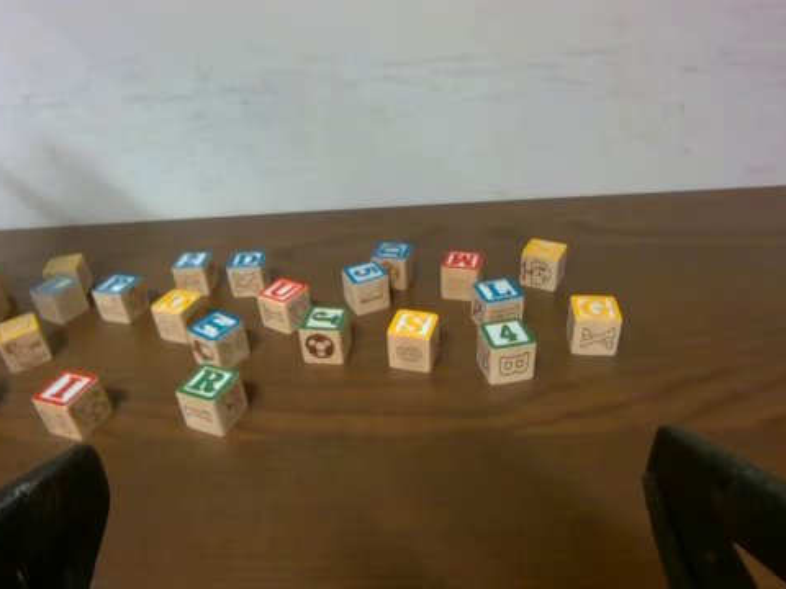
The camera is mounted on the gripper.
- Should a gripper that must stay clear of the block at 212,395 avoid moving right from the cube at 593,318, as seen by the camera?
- no
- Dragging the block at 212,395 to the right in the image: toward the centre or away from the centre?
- toward the centre
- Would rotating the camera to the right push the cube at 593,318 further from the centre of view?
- no
